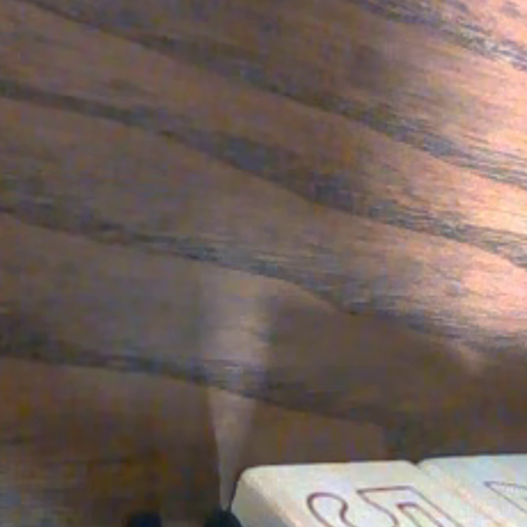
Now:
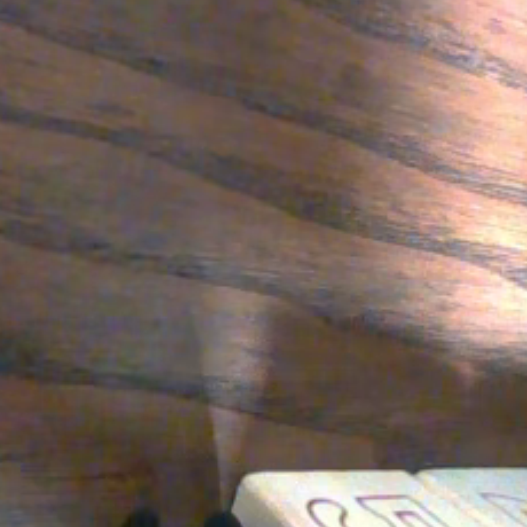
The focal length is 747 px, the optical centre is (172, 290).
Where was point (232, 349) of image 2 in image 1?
[242, 333]
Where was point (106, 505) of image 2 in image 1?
[114, 489]
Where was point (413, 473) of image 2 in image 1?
[416, 463]
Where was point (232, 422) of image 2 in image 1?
[240, 408]
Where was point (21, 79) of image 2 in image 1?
[32, 56]
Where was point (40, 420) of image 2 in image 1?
[48, 402]
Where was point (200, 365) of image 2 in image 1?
[209, 349]
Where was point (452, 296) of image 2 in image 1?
[462, 282]
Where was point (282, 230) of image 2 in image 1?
[293, 213]
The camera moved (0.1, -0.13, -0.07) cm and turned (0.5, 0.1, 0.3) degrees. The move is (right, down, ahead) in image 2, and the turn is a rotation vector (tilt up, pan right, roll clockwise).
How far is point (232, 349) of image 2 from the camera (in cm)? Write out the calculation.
Same point in image 1: (242, 333)
Lens distortion: small
Without the rotation = (242, 333) rotated by (-0.5, -0.1, -0.3) degrees = (241, 339)
Shift in y = 339 − 349 = -10 px
Pixels from centre = 339 − 290 = 49 px
Depth = (focal length × move down − pixels from centre × move ahead) ÷ shift = (747 × (-0.13) − 49 × (-0.07)) ÷ (-10) = (-97.11 − (-3.43)) ÷ (-10) = -93.68 ÷ (-10) = 9.4 cm
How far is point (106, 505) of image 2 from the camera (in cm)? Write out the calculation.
Same point in image 1: (114, 489)
Lens distortion: small
Without the rotation = (114, 489) rotated by (-0.5, -0.1, -0.3) degrees = (114, 496)
Shift in y = 496 − 505 = -9 px, too small to triangulate
Depth by eye ≈ 9.2 cm
